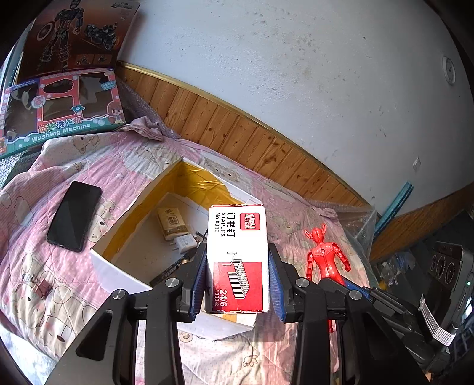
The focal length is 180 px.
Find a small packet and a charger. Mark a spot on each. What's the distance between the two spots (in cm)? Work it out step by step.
Small packet: at (172, 222), depth: about 37.5 cm
Charger: at (185, 243), depth: about 36.1 cm
Offset across the image: about 5.2 cm
Depth offset = 37.5 - 36.1 = 1.4 cm
Straight-line distance = sqrt(offset across the image^2 + depth offset^2) = sqrt(5.2^2 + 1.4^2) = 5.4 cm
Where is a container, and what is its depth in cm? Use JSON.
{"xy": [166, 237], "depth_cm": 35.4}
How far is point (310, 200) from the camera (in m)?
0.955
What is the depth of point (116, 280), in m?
0.176
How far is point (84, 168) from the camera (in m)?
0.348
